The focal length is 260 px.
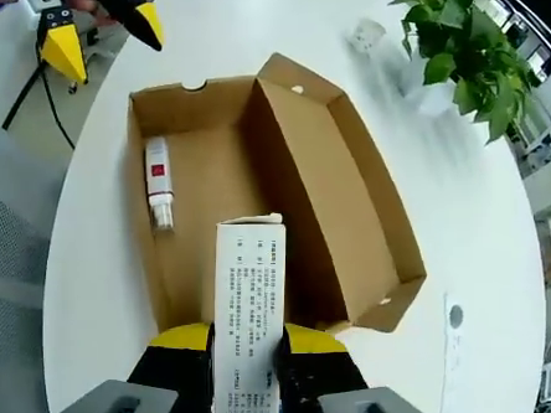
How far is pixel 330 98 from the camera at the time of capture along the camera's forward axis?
15.01 inches

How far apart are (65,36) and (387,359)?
1.543 feet

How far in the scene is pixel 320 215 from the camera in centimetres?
24.2

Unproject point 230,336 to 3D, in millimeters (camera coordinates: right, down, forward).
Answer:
(-16, 50, 91)

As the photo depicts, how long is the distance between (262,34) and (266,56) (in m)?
0.094

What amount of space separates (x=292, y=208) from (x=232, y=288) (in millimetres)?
187

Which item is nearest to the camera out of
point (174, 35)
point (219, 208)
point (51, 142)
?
point (219, 208)

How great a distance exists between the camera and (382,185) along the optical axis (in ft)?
1.121

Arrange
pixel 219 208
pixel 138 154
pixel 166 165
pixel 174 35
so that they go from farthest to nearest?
pixel 174 35, pixel 219 208, pixel 166 165, pixel 138 154

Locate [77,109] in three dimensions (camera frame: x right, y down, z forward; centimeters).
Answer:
(-112.1, -56.2, 111.7)

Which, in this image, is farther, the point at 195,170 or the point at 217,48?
the point at 217,48

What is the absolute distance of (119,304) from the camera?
0.779 feet

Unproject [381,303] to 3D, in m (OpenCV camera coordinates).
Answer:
(0.116, 0.103, 0.253)

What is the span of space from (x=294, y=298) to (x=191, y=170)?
0.199 metres

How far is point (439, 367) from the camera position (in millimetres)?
302

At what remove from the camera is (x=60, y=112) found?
42.42 inches

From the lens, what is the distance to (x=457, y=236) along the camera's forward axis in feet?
1.329

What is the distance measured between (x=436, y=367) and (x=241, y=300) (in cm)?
40.6

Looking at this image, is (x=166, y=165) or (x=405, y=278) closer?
(x=166, y=165)

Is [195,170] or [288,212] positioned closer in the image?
[288,212]

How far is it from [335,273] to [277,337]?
13.9 cm

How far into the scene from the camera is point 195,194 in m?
0.306

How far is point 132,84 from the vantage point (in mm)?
351
